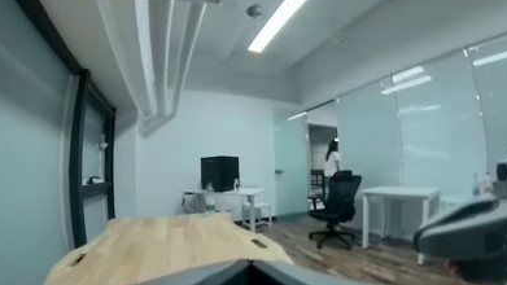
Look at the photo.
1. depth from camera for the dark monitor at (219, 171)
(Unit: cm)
260.8 cm
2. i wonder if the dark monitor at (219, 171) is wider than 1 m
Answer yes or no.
no
